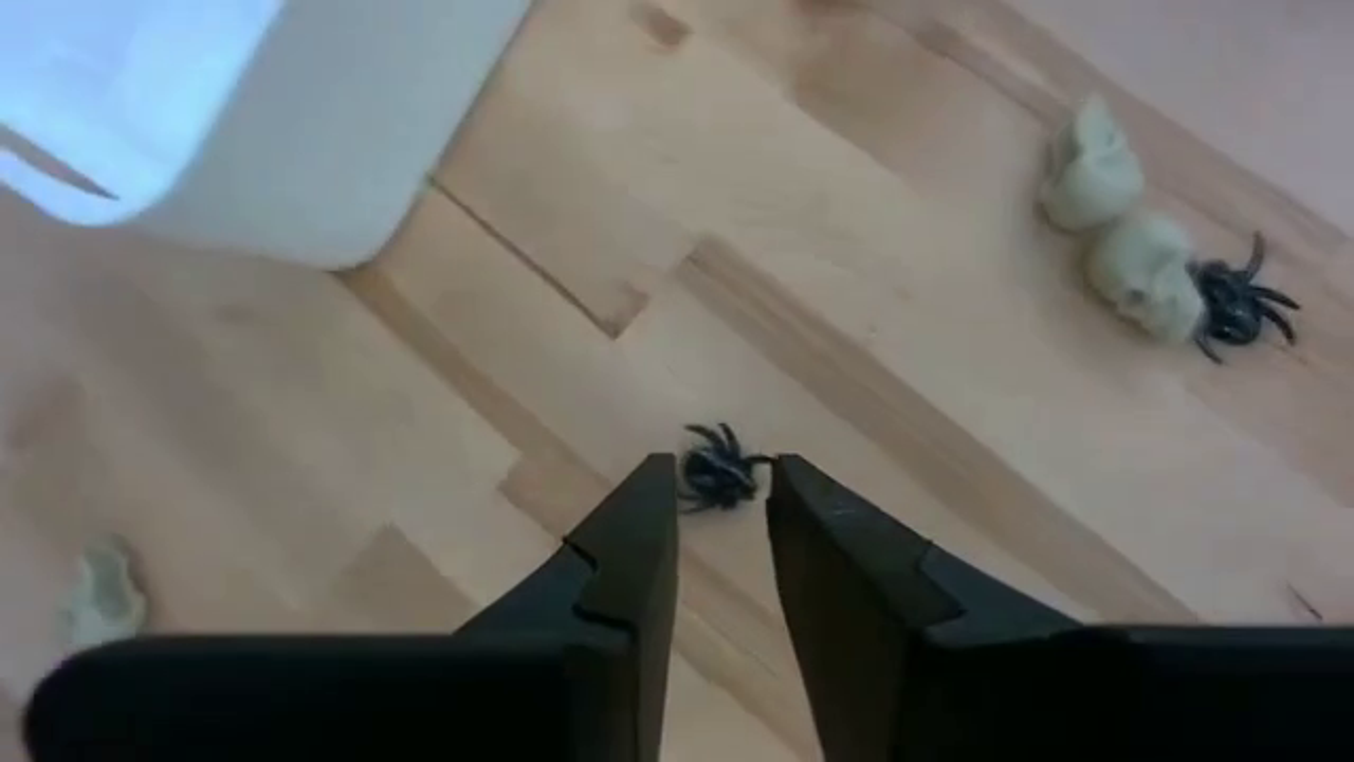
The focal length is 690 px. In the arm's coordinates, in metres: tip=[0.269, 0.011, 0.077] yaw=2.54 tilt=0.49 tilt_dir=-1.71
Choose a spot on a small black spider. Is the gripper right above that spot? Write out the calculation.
Small black spider: at (722, 466)
Going straight down, the gripper lands at: (781, 466)
Gap right in the image ≈ -0.016 m
Gap up in the image ≈ 0.001 m
Image right, in the arm's axes = (cos(yaw), sin(yaw)) = (cos(2.54), sin(2.54)) = (-0.824, 0.566)
Image up, in the arm's axes = (-sin(yaw), cos(yaw)) = (-0.566, -0.824)
Move = gap right * image right + gap up * image up = -0.016 * (-0.824, 0.566) + 0.001 * (-0.566, -0.824) = (0.013, -0.010) m
Target = tip + move = (0.269, 0.011) + (0.013, -0.010) = (0.282, 0.001) m
Length of the move = sqrt(0.013^2 + (-0.010)^2) = 0.016 m
Lined up (within 0.02 m)? 0.016 < 0.02, so yes
